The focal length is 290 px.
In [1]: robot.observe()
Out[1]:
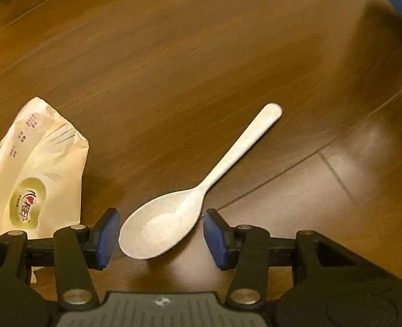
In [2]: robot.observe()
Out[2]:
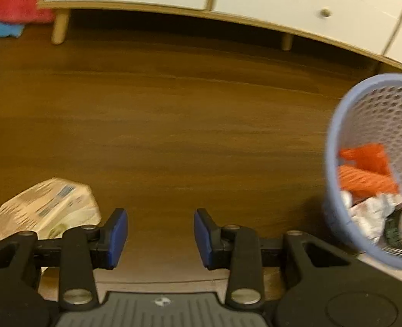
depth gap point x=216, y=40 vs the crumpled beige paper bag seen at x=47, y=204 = 0.475 m
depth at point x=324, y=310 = 0.056 m
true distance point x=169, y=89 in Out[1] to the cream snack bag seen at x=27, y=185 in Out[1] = 0.147 m
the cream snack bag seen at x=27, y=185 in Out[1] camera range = 0.155 m
